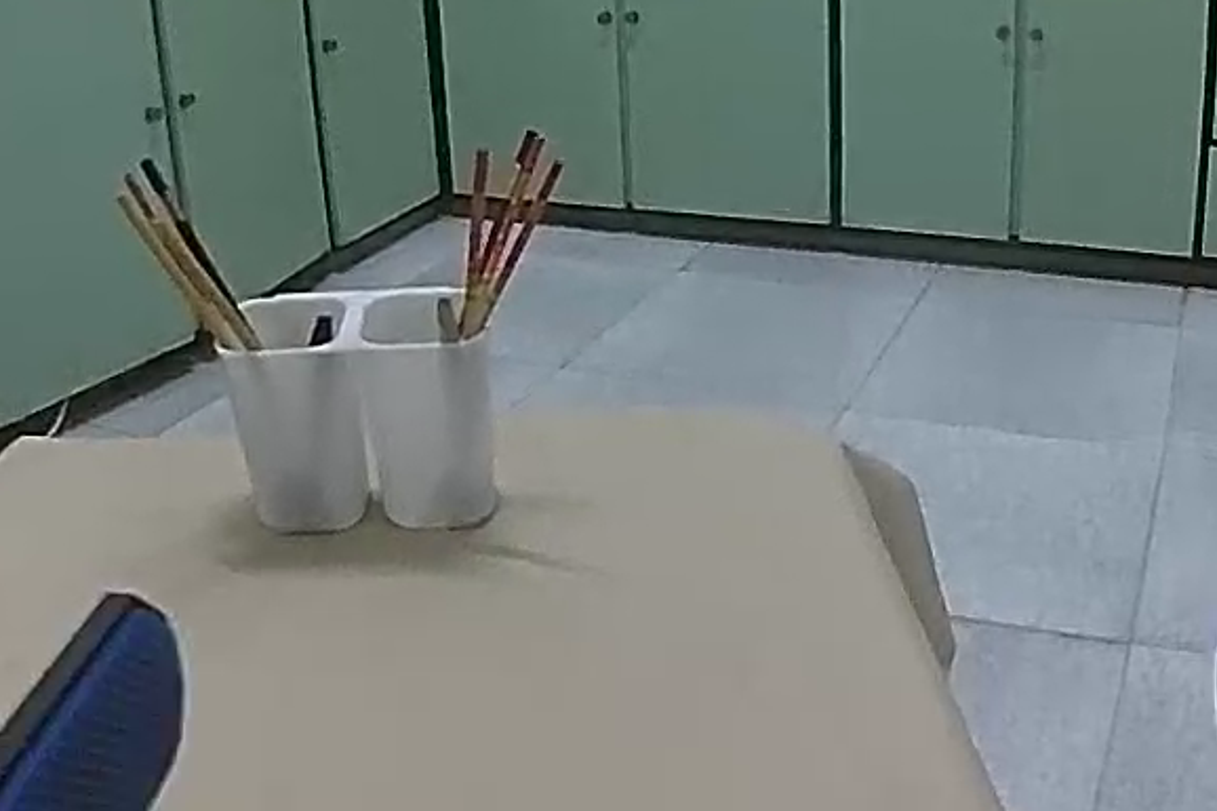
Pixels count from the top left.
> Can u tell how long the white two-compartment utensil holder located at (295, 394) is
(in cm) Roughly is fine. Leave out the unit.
14
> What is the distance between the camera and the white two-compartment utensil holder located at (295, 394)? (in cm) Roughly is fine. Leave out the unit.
68
